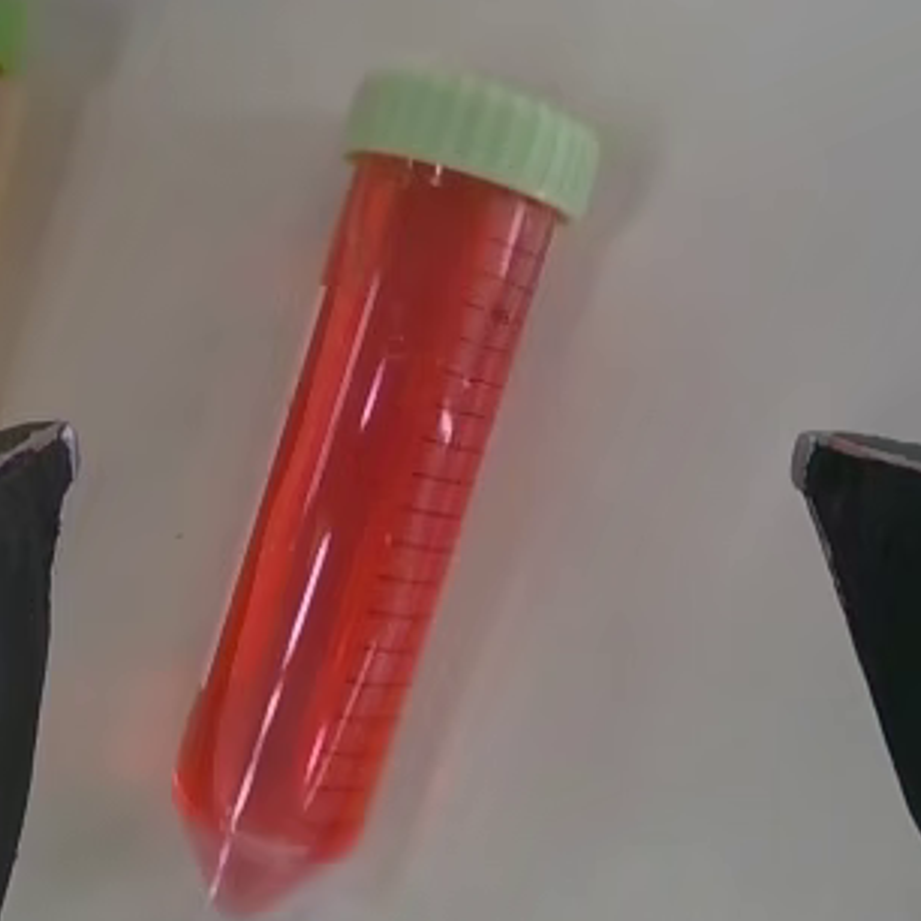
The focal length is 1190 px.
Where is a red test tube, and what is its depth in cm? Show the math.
Position in the image: (380, 519)
Endpoints: (268, 908), (489, 82)
Span in pixels = √((489 − 268)² + (908 − 82)²) = 855 px
True span ≈ 12.3 cm
Distance = focal length × true span ÷ span in pixels = 1190 × 12.3 ÷ 855 = 17.1 cm
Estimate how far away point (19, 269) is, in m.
0.186
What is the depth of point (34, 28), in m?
0.188
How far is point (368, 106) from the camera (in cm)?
16.8
